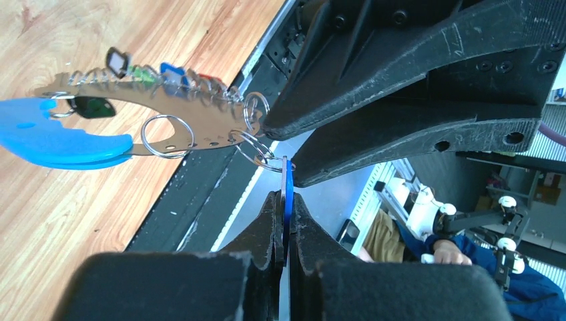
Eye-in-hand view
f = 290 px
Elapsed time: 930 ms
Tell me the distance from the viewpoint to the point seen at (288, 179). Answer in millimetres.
Approx. 120 mm
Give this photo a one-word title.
Gripping
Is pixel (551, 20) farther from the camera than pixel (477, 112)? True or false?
False
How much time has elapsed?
The elapsed time is 930 ms.
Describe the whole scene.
A close-up wrist or gripper view shows large black jaws near a flat metal piece with a bright blue end and several metal rings. A light wood-grain surface fills the left side. On the right, a cluttered background includes a person in dark blue and a frame with white balls on it.
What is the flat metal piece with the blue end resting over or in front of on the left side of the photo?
It is over a light wood-grain surface.
